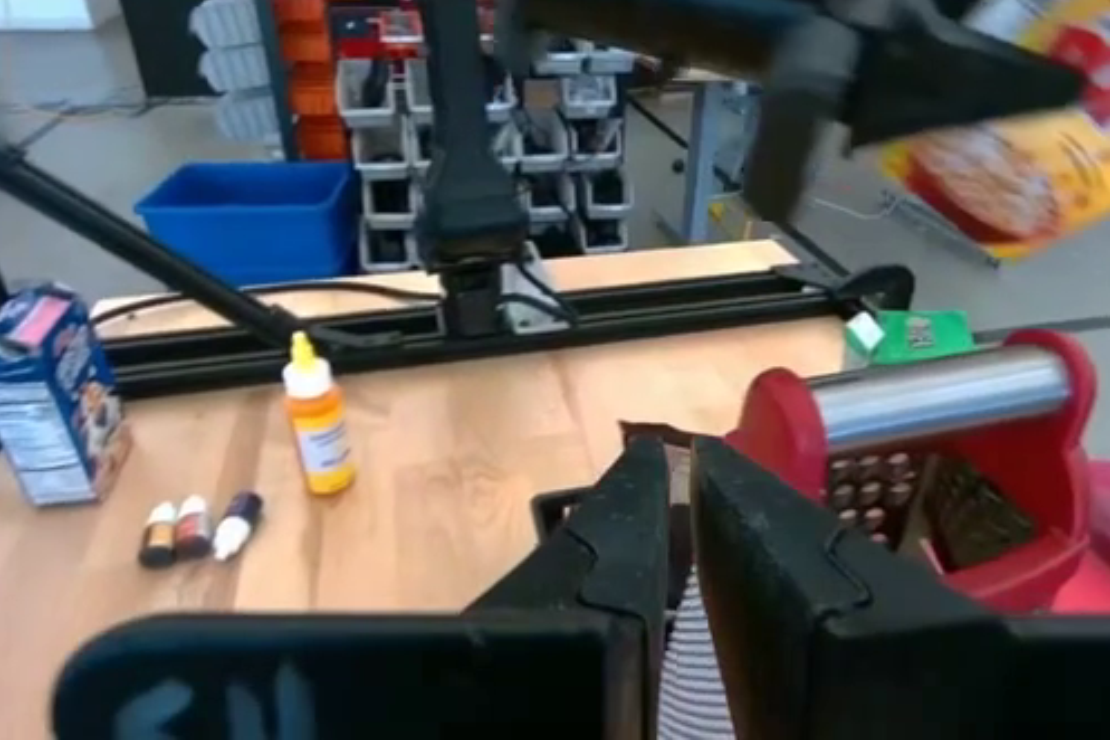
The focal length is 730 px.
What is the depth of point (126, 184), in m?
2.950
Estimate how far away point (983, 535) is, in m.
0.265
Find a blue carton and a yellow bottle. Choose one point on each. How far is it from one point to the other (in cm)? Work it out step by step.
Blue carton: pixel (36, 367), depth ≈ 42.5 cm
Yellow bottle: pixel (316, 396), depth ≈ 45.9 cm
Gap in the image plane ≈ 15.5 cm
Depth gap = 45.9 − 42.5 = 3.4 cm
Total distance = √(gap in the image plane² + depth gap²) = √(15.5² + 3.4²) = 15.9 cm
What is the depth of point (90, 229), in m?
0.506
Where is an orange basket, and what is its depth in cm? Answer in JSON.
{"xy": [311, 77], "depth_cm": 243.1}
